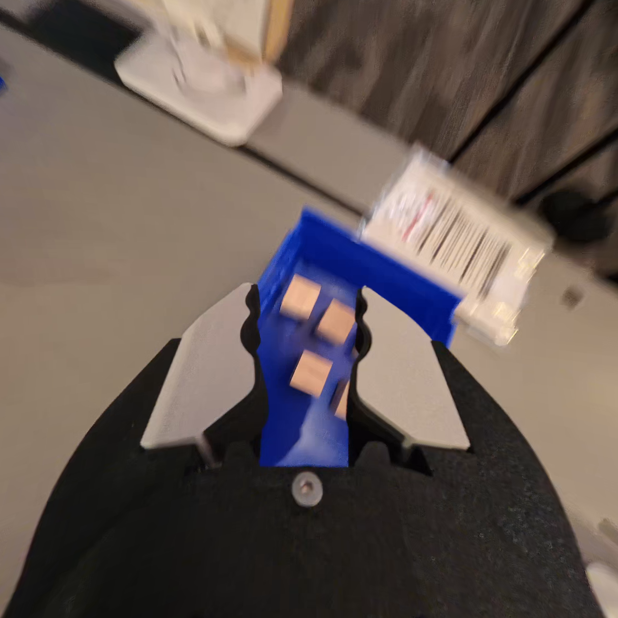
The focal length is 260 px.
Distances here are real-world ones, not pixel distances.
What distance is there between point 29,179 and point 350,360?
1.647 ft

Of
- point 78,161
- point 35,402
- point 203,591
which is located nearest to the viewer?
point 203,591

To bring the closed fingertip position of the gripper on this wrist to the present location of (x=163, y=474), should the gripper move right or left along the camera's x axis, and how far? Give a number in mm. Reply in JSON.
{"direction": "left", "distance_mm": 30}

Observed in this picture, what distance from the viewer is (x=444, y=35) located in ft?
5.601

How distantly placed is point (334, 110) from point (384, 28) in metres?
1.876

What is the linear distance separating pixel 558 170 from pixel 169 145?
0.793 meters

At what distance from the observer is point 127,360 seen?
0.318m

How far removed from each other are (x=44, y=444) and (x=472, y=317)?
1.901ft

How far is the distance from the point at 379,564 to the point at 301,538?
0.042 ft

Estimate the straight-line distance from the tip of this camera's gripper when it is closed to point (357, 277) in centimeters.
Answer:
22.7

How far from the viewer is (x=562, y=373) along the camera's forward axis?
44.8cm

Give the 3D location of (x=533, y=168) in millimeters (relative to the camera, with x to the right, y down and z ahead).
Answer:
(1328, -830, 1536)

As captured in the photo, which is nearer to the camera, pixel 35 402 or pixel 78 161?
pixel 35 402

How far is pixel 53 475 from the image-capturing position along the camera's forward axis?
278 mm

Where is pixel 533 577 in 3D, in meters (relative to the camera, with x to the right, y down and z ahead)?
(0.034, 0.041, 0.040)

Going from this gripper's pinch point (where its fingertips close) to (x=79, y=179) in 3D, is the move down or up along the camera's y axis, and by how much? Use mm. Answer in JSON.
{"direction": "up", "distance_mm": 170}

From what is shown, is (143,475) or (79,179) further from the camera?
(79,179)

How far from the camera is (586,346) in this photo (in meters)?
0.471

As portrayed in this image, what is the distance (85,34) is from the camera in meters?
0.417

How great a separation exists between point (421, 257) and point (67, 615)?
1.517 feet

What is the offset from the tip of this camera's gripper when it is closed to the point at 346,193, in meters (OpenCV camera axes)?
(0.062, -0.180, 0.285)

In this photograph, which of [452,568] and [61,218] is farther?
[61,218]

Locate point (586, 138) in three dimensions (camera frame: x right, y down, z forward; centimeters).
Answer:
(180.0, -110.3, 168.1)

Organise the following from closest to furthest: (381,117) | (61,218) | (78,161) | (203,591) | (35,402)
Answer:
(203,591) → (35,402) → (61,218) → (78,161) → (381,117)

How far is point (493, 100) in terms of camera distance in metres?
1.630

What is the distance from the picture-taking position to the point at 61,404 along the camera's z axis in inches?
11.64

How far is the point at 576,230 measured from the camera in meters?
1.386
